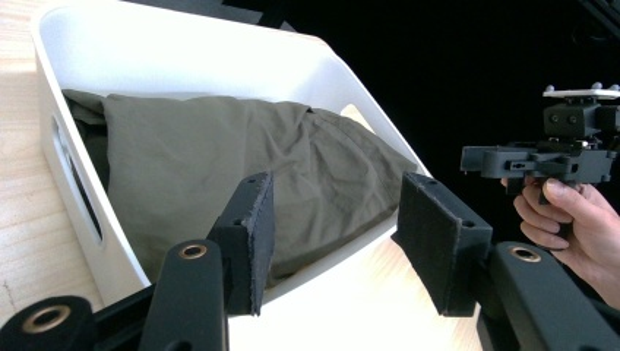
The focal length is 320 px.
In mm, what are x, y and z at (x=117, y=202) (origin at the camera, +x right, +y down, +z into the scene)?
(-83, 12, 137)

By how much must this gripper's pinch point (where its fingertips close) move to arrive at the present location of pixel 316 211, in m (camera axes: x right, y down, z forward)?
(-0.004, 0.023, 0.156)

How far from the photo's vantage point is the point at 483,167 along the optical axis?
0.29 m

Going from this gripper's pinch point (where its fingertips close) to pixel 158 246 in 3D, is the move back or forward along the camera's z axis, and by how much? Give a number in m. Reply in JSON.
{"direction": "forward", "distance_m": 0.038}

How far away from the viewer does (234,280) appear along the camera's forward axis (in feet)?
0.25

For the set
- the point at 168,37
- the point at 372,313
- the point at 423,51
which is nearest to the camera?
the point at 168,37

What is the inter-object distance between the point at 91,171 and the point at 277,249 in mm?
147

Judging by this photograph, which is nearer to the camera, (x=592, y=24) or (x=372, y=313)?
(x=372, y=313)

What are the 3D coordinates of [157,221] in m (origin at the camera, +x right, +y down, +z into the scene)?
(-0.072, 0.022, 0.149)

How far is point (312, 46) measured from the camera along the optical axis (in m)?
0.33

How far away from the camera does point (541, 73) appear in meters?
1.03

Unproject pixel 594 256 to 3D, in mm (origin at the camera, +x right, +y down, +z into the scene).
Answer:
(273, 78, 303)

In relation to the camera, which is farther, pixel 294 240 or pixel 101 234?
pixel 294 240

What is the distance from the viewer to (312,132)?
0.31 metres

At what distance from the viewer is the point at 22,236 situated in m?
0.18

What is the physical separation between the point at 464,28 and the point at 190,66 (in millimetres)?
1159

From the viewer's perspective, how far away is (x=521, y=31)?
1.03 m

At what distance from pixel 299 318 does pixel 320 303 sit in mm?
28

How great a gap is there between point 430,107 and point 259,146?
46.30 inches

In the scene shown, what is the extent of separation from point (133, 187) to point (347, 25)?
1.44 metres

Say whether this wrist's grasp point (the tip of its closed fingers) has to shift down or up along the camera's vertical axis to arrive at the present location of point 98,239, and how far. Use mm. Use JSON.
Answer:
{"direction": "down", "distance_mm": 23}

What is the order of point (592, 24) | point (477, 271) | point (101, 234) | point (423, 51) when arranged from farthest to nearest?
point (423, 51), point (592, 24), point (101, 234), point (477, 271)

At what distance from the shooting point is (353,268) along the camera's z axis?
1.058 feet

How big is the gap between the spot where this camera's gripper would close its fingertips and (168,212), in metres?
0.09

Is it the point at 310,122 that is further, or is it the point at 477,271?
the point at 310,122

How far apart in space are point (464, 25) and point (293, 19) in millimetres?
809

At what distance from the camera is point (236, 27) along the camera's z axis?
0.26m
